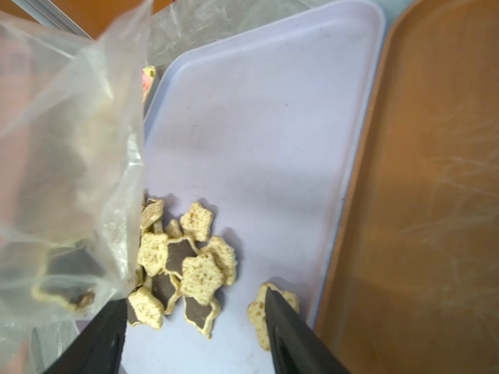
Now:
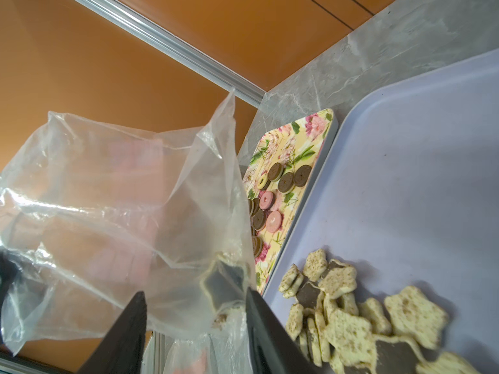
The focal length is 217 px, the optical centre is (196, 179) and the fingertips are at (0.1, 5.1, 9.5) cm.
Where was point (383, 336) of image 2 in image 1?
[173, 239]
